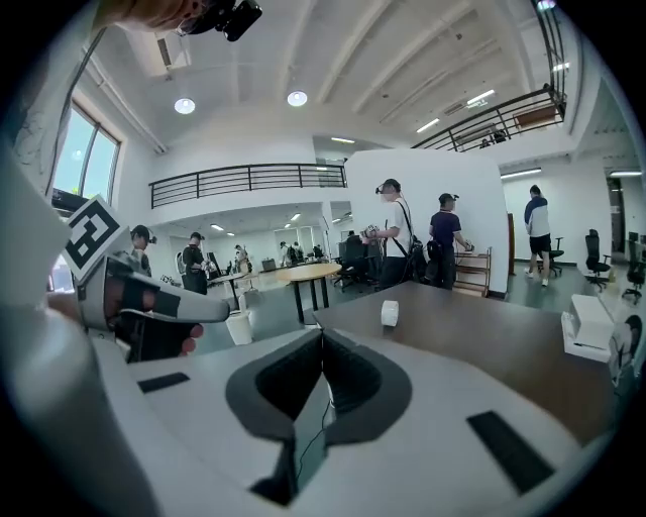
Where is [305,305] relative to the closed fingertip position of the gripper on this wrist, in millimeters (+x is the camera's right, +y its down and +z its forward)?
(-309, 839, 2574)

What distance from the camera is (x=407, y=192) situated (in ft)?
8.80

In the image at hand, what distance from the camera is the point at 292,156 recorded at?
402.5 cm

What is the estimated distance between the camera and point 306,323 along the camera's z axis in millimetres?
2002

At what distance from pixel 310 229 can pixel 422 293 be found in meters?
5.92

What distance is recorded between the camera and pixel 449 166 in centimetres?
180.6

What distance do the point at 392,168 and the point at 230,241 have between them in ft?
23.16

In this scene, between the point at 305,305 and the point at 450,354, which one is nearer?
the point at 450,354

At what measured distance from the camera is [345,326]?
0.62 m

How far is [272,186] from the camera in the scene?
3893 millimetres

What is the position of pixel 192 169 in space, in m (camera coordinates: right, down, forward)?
(-3.511, -2.351, 3.021)

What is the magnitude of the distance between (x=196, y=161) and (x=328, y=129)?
4206mm

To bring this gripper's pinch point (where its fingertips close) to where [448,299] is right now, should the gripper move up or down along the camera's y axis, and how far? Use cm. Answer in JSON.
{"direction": "down", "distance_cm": 17.4}

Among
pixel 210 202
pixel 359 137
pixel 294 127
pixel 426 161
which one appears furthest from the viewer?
pixel 359 137

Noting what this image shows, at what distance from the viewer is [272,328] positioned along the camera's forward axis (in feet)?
6.40

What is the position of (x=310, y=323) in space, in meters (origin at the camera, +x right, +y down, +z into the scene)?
(-0.169, 0.924, 1.987)

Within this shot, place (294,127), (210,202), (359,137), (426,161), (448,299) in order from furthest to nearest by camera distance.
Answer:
(359,137) > (294,127) > (210,202) > (426,161) > (448,299)

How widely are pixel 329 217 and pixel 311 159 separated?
77.20 inches

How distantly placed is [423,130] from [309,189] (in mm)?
6146

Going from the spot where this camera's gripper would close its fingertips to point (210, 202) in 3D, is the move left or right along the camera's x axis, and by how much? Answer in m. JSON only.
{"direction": "left", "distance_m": 2.846}

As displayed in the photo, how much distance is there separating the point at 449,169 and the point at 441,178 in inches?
8.03

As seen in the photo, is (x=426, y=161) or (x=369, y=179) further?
(x=369, y=179)

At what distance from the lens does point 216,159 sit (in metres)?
3.25

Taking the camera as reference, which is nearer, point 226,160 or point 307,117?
point 226,160

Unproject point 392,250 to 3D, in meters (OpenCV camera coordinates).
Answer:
(0.726, -0.057, 1.512)

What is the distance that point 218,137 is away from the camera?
3161 mm

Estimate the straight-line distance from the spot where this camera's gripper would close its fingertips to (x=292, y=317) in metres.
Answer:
2.37
